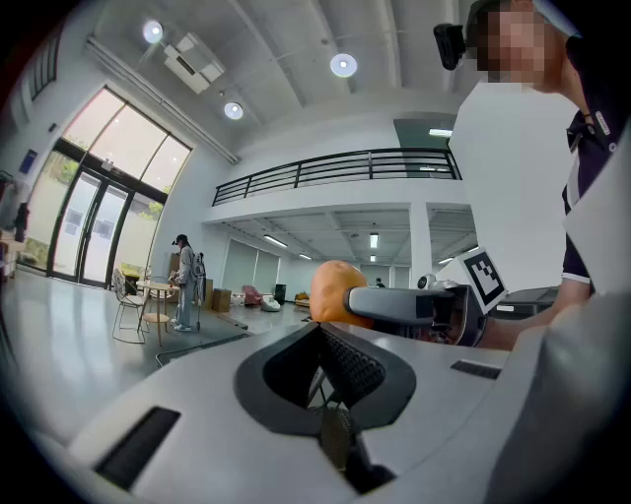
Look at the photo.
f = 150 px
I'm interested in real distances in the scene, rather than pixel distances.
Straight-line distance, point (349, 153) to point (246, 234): 15.5 feet.
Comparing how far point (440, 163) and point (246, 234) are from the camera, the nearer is point (440, 163).
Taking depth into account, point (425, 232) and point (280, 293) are 21.1 feet apart.
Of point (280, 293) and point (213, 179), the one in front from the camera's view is point (213, 179).
